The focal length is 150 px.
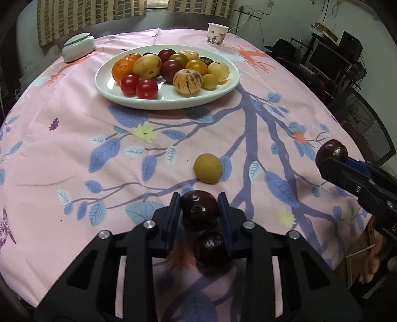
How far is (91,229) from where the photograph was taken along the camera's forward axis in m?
0.100

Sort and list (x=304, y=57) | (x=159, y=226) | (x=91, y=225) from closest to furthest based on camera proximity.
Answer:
(x=159, y=226), (x=91, y=225), (x=304, y=57)

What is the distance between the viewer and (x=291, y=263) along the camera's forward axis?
1.88 inches

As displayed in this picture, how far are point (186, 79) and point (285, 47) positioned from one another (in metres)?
1.266

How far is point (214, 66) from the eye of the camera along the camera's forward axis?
22.0 cm

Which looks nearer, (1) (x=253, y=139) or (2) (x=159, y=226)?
(2) (x=159, y=226)

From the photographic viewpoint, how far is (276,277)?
8.6cm

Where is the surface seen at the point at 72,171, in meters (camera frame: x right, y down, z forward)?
(-0.140, 0.015, 0.126)

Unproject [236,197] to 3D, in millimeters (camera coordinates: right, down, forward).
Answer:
(36, 39, 140)

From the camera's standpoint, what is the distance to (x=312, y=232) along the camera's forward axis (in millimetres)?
114

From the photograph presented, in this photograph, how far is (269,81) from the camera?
0.992 ft

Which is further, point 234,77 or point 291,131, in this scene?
point 234,77

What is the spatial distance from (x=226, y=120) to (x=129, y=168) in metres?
0.136

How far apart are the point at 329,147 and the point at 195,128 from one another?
0.149 metres

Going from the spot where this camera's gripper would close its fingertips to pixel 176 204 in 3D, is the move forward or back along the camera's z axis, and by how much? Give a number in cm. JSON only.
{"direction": "back", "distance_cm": 2.6}

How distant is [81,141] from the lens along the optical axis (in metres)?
0.148

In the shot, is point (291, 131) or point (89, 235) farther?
point (291, 131)

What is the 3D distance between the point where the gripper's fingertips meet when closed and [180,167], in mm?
36

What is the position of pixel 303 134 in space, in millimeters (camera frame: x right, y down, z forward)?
(174, -38, 208)

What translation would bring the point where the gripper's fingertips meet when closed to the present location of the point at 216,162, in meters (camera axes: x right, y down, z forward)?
(0.016, -0.030, 0.005)

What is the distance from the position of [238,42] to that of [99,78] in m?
0.579

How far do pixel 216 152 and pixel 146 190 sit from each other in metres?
0.085

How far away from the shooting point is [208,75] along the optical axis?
216 mm

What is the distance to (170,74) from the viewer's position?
208 mm

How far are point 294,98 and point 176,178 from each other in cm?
30.9

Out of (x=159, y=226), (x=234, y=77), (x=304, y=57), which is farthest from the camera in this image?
(x=304, y=57)

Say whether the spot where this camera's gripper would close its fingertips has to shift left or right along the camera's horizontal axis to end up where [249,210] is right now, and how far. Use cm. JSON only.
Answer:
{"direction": "right", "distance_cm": 4.8}
